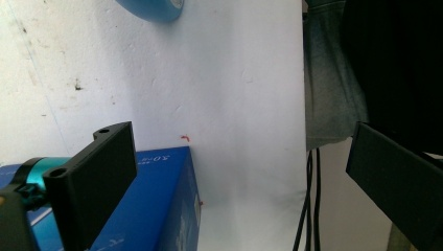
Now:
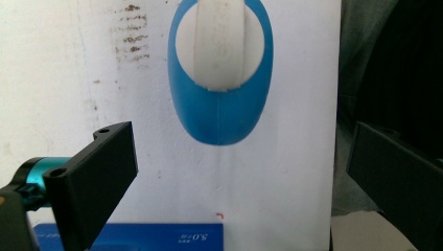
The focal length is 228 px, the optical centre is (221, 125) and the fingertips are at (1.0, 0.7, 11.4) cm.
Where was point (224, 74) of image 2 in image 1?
out of view
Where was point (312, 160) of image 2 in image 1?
[279, 63]
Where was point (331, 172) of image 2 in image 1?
[301, 75]
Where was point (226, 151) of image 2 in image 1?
[179, 64]
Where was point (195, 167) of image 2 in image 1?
[150, 87]
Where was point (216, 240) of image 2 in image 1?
[186, 164]
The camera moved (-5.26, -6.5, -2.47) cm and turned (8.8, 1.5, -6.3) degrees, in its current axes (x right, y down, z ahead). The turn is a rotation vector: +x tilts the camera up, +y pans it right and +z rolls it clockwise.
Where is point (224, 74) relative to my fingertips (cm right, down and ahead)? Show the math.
In image 1: out of view, so can't triangulate
Depth by eye ≈ 12.3 cm
Right of the camera = (x − centre x) × depth / focal length = (224 − 221) × 12.3 / 228 = 0.2 cm
Down from the camera = (y − centre y) × depth / focal length = (74 − 125) × 12.3 / 228 = -2.8 cm
From the fingertips = (right, down, depth) − fingertips = (0.2, -2.8, 12.3) − (1.0, 0.7, 11.4) = (-0.8, -3.5, 0.9) cm
If I closed now, would that point be between the fingertips? no
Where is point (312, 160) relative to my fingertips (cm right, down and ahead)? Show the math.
In image 1: (279, 63)
Lens distortion: small
With the camera's turn undone = (279, 63) rotated by (-8.8, -1.5, 6.3) degrees = (276, 106)
Disparity in y = 106 − 160 = -54 px
Pixels from centre = 106 − 125 = -19 px
Depth = (focal length × move down − pixels from centre × move ahead) / disparity = (228 × (-6.5) − (-19) × (-2.47)) / (-54) = (-1482 − 46.93) / (-54) = -1528.93 / (-54) = 28.3 cm
Right of the camera = (x − centre x) × depth / focal length = (312 − 221) × 28.3 / 228 = 11.3 cm
Down from the camera = (y − centre y) × depth / focal length = (160 − 125) × 28.3 / 228 = 4.3 cm
From the fingertips = (right, down, depth) − fingertips = (11.3, 4.3, 28.3) − (1.0, 0.7, 11.4) = (10.3, 3.6, 16.9) cm
If I closed now, would that point be between the fingertips? no
